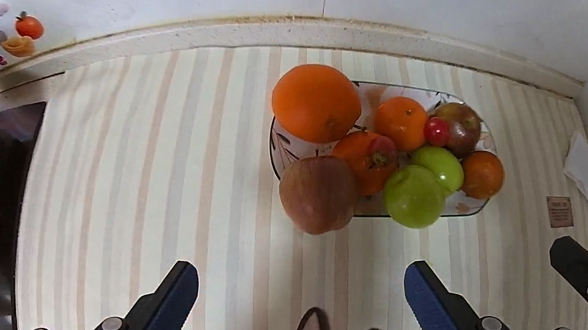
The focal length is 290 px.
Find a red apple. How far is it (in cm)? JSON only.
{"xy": [318, 193], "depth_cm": 22.3}
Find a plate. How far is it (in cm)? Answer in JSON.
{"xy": [482, 210], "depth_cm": 31.5}
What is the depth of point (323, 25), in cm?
33.3
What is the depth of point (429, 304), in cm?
9.1
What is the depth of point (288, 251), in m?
0.29
